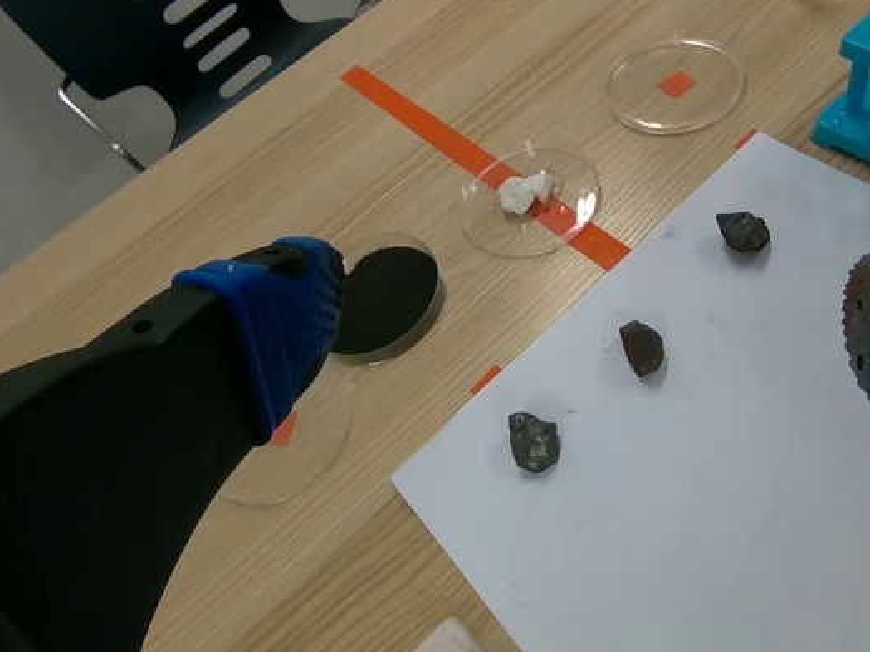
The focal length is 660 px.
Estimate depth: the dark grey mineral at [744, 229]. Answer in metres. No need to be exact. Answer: 0.34 metres
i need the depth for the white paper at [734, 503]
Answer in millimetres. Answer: 282 millimetres
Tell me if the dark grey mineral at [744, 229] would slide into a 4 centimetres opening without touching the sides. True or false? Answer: true
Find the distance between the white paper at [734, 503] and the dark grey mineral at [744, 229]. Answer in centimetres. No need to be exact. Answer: 14 centimetres
